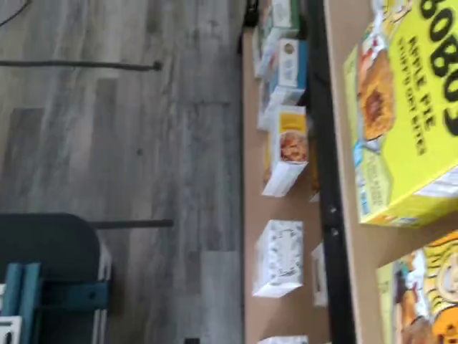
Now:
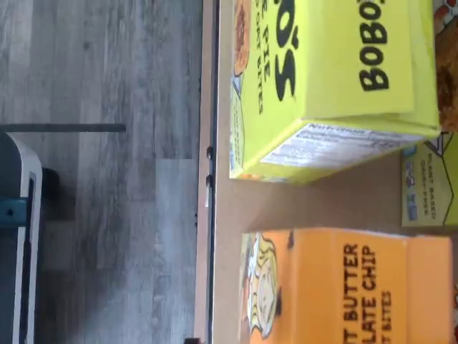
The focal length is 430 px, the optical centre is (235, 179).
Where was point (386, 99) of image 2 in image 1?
out of view
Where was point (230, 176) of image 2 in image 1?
[361, 221]
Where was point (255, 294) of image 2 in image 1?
[432, 290]
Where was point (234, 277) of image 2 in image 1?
[376, 307]
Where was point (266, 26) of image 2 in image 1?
[426, 94]
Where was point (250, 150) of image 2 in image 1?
[404, 186]
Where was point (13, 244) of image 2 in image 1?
[90, 326]
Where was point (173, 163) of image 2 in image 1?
[217, 255]
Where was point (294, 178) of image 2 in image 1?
[422, 219]
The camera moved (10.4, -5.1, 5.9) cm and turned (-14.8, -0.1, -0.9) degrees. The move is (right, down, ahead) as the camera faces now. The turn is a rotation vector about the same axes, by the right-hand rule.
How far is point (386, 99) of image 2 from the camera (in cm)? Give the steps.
In image 1: out of view, so can't triangulate
Depth ≈ 13.4 cm
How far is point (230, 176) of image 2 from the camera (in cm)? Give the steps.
In image 1: (361, 221)
Lens distortion: small
Without the rotation = (361, 221) rotated by (14.8, 0.1, 0.9) degrees = (363, 111)
Parallax in x = 363 − 230 = 133 px
Pixels from centre = 363 − 235 = 128 px
Depth = (focal length × move right − pixels from centre × move ahead) ÷ parallax = (430 × 10.4 − 128 × 5.9) ÷ 133 = (4472 − 755.2) ÷ 133 = 3716.8 ÷ 133 = 27.9 cm
